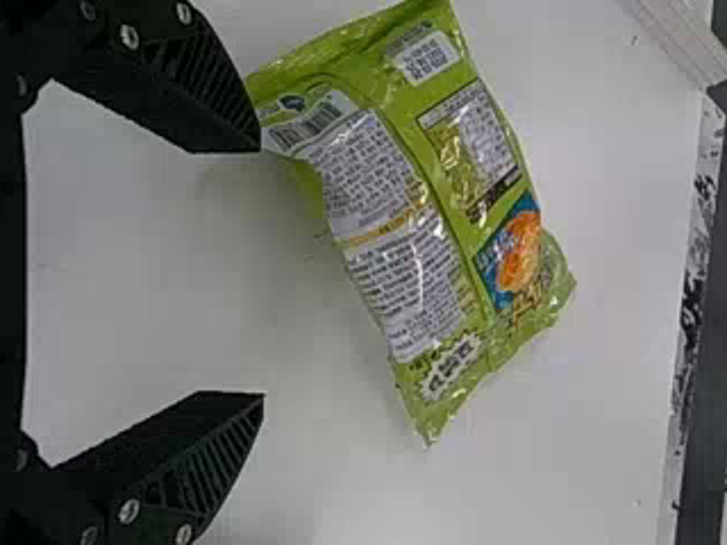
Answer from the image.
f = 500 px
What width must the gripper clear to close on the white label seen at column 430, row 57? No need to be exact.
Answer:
roughly 2cm
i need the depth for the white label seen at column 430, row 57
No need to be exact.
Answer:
roughly 27cm
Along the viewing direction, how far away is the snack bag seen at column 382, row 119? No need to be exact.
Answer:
roughly 25cm
